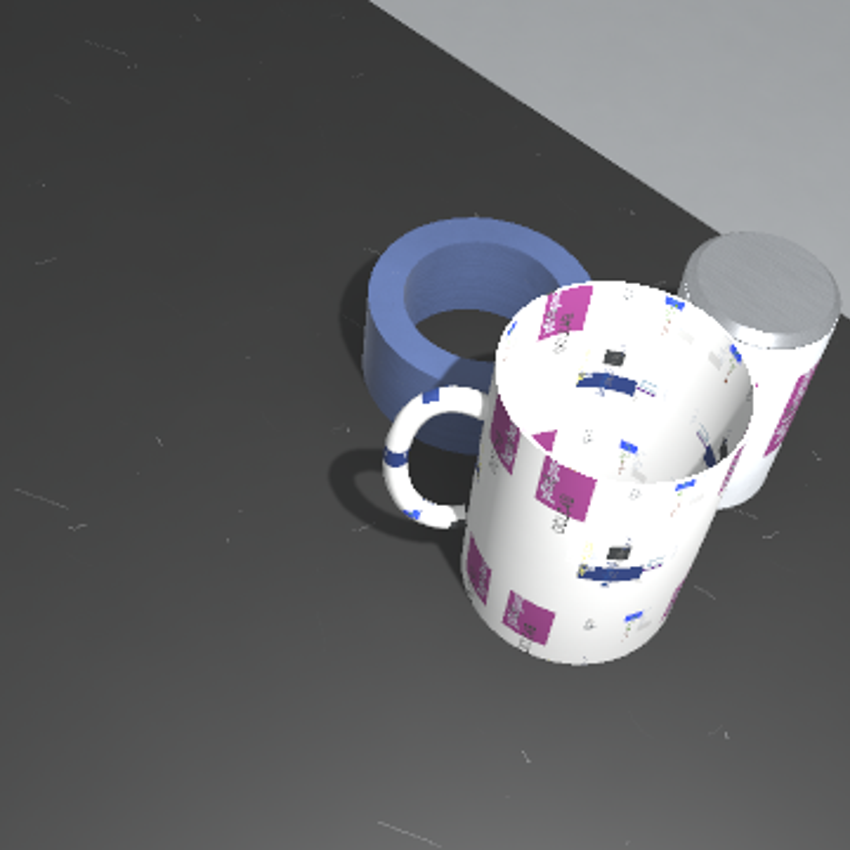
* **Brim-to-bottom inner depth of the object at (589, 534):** 12.8 cm
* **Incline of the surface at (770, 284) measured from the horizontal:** 0 degrees
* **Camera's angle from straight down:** 38 degrees
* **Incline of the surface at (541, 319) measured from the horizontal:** 90 degrees
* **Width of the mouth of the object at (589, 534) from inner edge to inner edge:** 9.7 cm
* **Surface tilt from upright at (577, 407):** 1 degree
